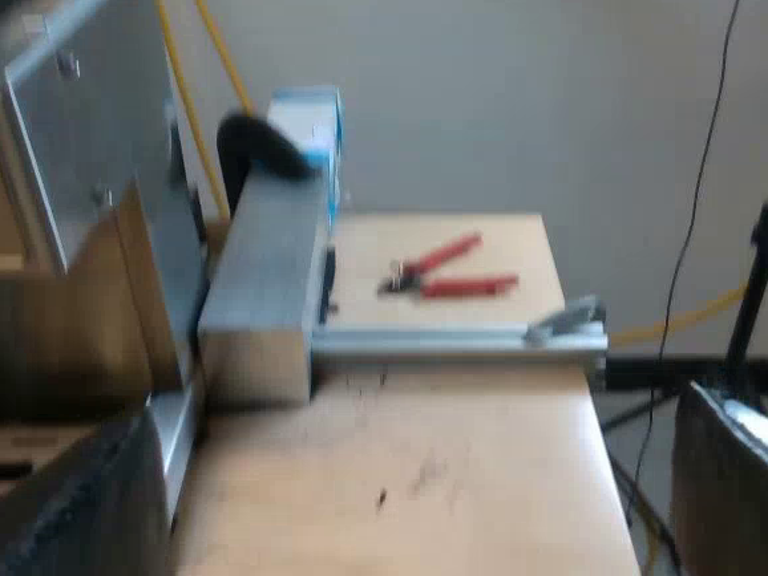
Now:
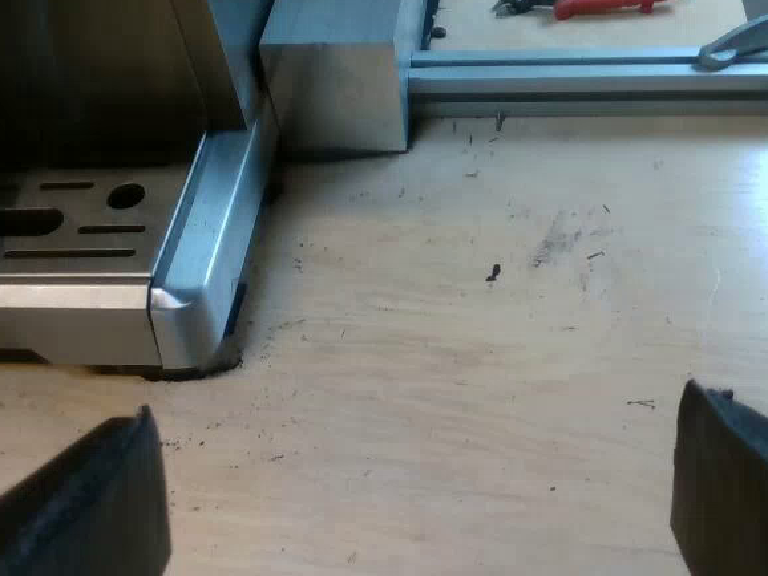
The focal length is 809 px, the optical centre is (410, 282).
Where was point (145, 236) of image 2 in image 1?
hidden
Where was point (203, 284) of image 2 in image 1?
hidden
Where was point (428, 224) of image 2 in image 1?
[328, 462]
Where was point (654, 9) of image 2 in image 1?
[496, 290]
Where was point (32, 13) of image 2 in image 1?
[23, 307]
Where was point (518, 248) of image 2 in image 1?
[400, 478]
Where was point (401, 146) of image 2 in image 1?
[306, 398]
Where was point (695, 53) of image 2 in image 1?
[525, 328]
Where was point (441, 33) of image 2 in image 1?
[335, 307]
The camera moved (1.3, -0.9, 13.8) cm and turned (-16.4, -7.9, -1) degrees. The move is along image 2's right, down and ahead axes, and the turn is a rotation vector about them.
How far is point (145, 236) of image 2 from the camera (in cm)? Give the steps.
Match in image 1: hidden, so can't triangulate
Estimated depth ~ 40.6 cm
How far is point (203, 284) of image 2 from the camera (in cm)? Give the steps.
Match in image 1: hidden, so can't triangulate
Estimated depth ~ 39.1 cm
